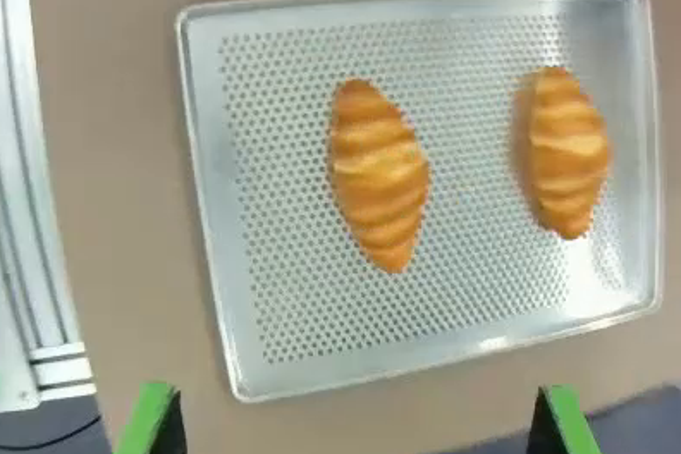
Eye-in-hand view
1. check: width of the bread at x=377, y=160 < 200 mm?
yes
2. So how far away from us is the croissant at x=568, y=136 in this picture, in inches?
It's 18.4 in away.
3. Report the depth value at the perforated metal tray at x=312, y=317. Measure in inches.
Its depth is about 19.3 in.
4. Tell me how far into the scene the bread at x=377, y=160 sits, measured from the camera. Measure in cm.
The bread at x=377, y=160 sits about 43.4 cm away.
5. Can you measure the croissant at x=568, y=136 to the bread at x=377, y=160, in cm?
Best guess: 15.6 cm.
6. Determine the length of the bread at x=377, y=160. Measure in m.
I'd guess 0.129 m.
